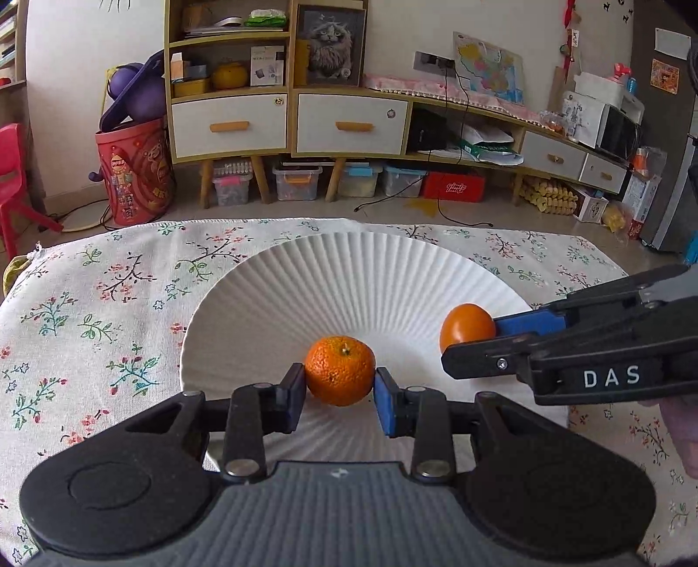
* **depth of the mandarin seen at x=339, y=371:** 14.6 cm.
* **white ribbed plate (x, y):** x=349, y=271
